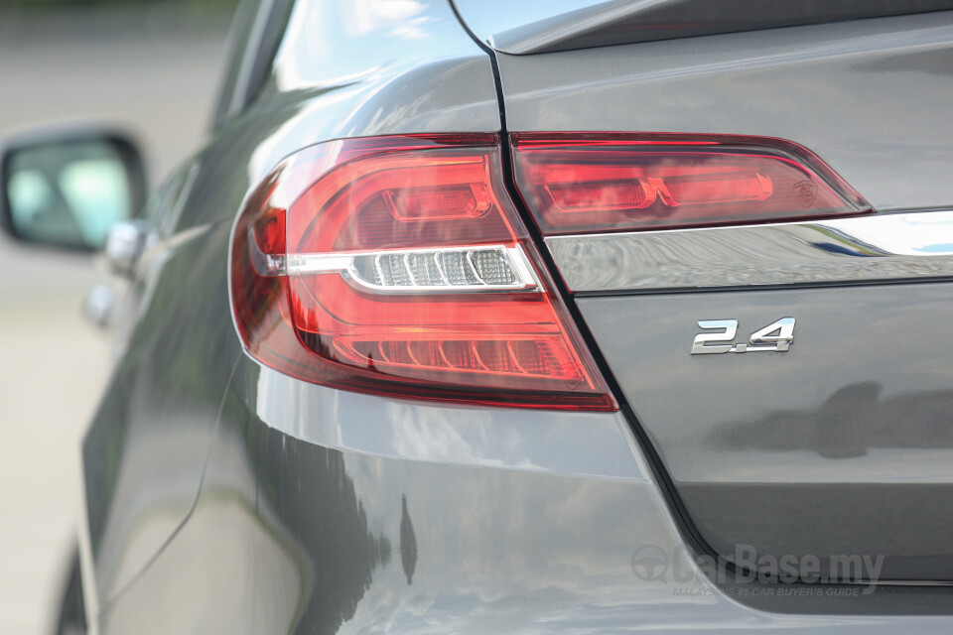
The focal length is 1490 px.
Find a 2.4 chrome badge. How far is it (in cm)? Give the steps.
Pixel: (755, 342)
Edge pixels: (695, 339), (793, 335)
Apparent size = √((793 − 695)² + (339 − 335)²) = 98 px
Actual size ≈ 8.4 cm
Depth = focal length × actual size / apparent size = 1490 × 8.4 / 98 = 127.7 cm
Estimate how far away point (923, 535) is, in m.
1.308
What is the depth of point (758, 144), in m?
1.291
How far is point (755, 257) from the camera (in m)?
1.280
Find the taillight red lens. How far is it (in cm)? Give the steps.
Pixel: (404, 278)
Edge pixels: (246, 209), (615, 406)
Apparent size = √((615 − 246)² + (406 − 209)²) = 418 px
Actual size ≈ 37.1 cm
Depth = focal length × actual size / apparent size = 1490 × 37.1 / 418 = 132.2 cm
